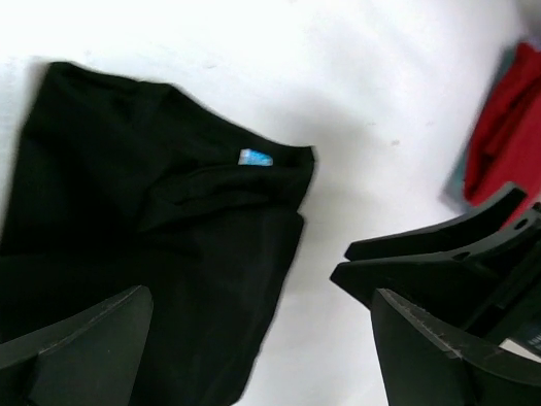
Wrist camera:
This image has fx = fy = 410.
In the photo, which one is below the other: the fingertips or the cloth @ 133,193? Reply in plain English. The fingertips appear below the cloth @ 133,193 in the photo.
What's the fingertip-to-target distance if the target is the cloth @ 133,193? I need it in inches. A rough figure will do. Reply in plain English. The cloth @ 133,193 sits 5in from the gripper's fingertips.
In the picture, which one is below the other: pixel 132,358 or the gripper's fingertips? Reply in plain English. In the picture, pixel 132,358 is below the gripper's fingertips.
